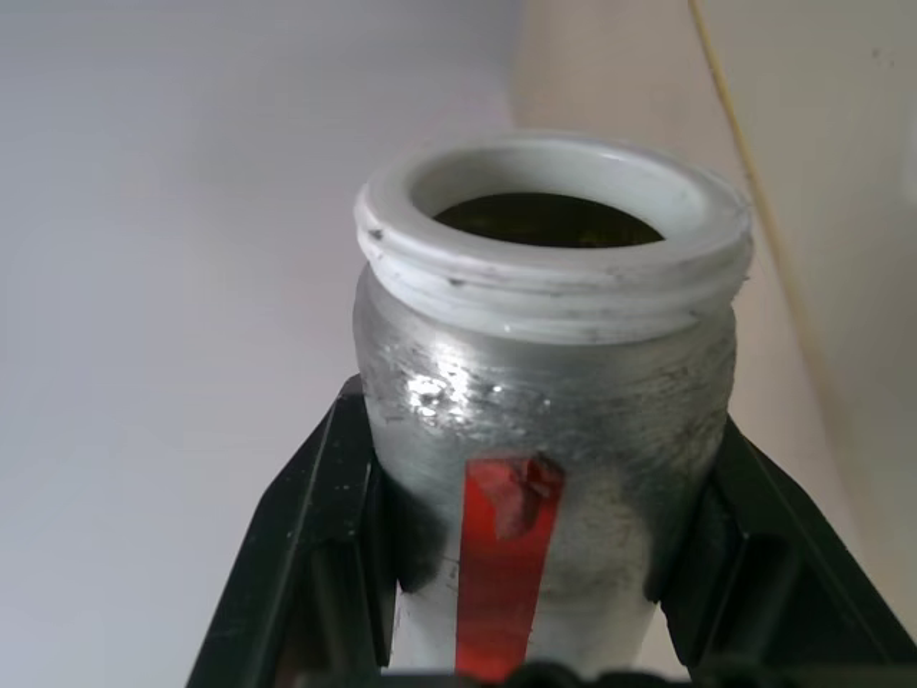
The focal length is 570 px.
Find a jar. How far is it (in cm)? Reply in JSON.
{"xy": [549, 383], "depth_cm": 5.4}
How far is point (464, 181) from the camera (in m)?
0.067
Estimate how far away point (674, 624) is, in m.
0.074
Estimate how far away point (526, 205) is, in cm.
7.0
